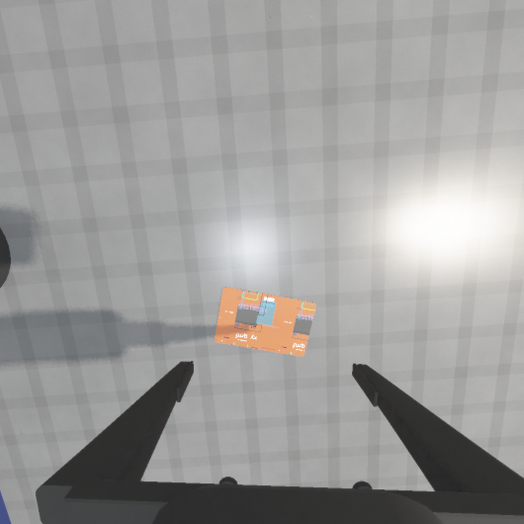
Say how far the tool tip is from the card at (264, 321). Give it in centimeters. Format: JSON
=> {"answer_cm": 7.4}
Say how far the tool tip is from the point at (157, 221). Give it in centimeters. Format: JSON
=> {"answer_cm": 14.9}
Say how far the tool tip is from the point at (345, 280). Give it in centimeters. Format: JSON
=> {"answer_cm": 11.2}
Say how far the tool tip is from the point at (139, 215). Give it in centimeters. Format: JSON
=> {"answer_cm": 16.2}
